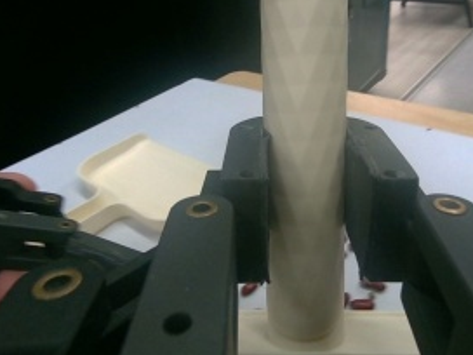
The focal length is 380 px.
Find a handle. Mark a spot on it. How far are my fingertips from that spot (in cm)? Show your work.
Where the fingertips would meet: pixel (305, 175), depth ~ 11.2 cm
Handle: pixel (303, 119), depth ~ 8.9 cm
Forward = object depth - fingertip depth = 8.9 - 11.2 = -2.3 cm
Right of the fingertips ~ -0.2 cm
Down from the fingertips ~ -1.4 cm
Total distance = sqrt(forward**2 + right**2 + down**2) = sqrt((-2.3)**2 + (-0.2)**2 + (-1.4)**2) = 2.7 cm
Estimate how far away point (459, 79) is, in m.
2.25
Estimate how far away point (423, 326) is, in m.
0.07
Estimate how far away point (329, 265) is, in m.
0.09
